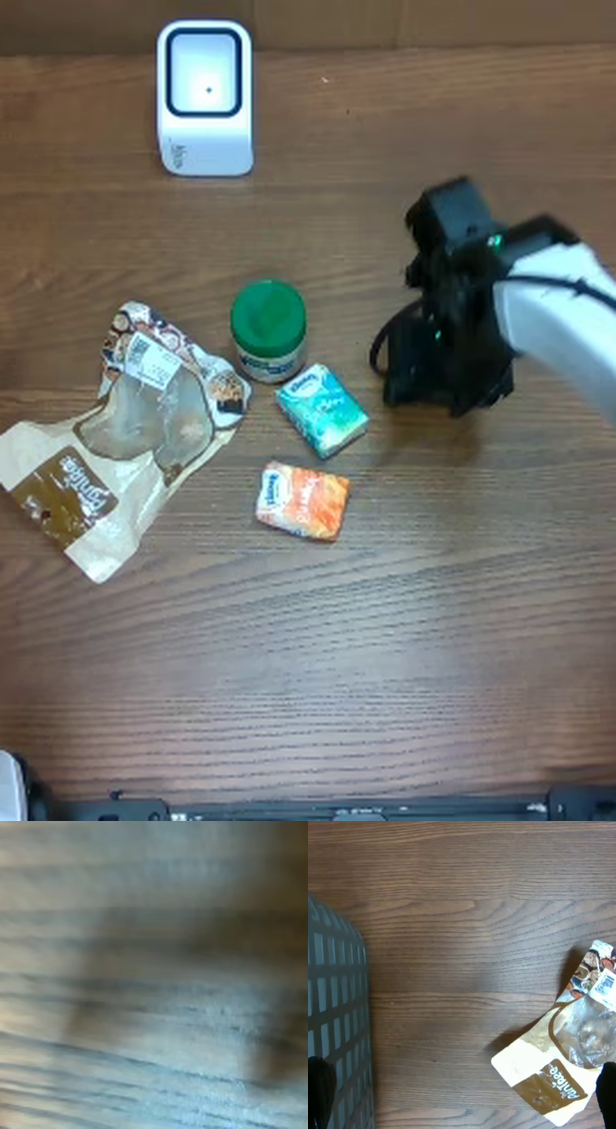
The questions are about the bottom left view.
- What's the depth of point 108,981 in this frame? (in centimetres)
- I'd say 10cm.
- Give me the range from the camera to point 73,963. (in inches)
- Point 73,963 sits about 4in away.
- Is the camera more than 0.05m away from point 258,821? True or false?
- true
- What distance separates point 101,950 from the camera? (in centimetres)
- It's 10cm away.
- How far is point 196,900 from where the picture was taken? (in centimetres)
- 9cm from the camera.
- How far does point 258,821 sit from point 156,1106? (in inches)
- 3in or so.
